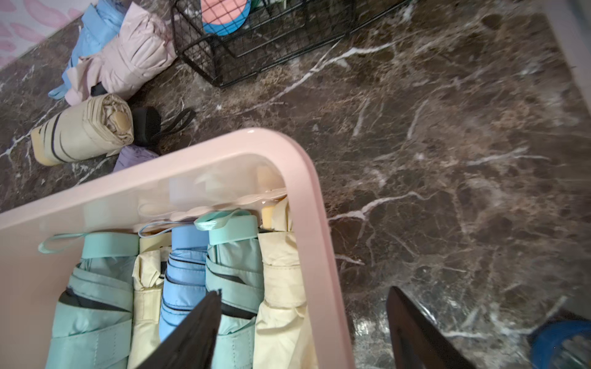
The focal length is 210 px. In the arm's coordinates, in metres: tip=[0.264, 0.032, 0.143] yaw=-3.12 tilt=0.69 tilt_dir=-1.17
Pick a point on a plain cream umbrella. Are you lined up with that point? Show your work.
Plain cream umbrella: pixel (89, 131)
Spot straight below the gripper: (304, 304)
Offset right in the picture ≈ -0.280 m
Offset up in the picture ≈ 0.135 m
Picture right, in the arm's axes = (cos(yaw), sin(yaw)) = (cos(-3.12), sin(-3.12)) = (-1.000, -0.022)
Picture up, in the arm's axes = (-sin(yaw), cos(yaw)) = (0.022, -1.000)
Move = offset right * picture right + offset up * picture up = -0.280 * (-1.000, -0.022) + 0.135 * (0.022, -1.000) = (0.283, -0.129) m
New position = tip + move = (0.264, 0.032) + (0.283, -0.129) = (0.547, -0.097) m
Distance to move = sqrt(0.283^2 + (-0.129)^2) = 0.311 m
Lined up (within 0.02 m)? 0.311 >= 0.02, so no
